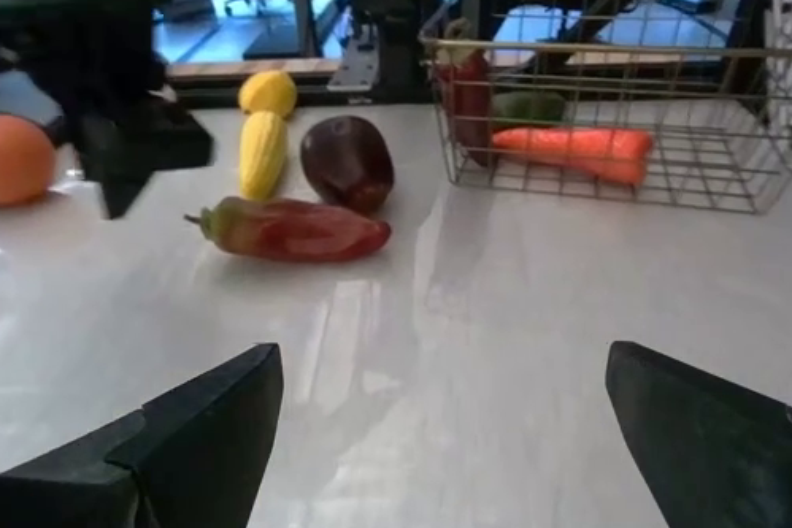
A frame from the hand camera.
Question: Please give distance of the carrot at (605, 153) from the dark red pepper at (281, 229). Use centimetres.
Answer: My estimate is 25.0 cm.

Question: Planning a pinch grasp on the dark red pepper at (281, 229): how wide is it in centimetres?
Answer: That'd be about 4.2 cm.

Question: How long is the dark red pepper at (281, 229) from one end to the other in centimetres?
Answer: My estimate is 13.9 cm.

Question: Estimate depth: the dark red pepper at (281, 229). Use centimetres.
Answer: That's 34.8 cm.

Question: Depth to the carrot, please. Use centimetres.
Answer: About 39.3 cm from the camera.

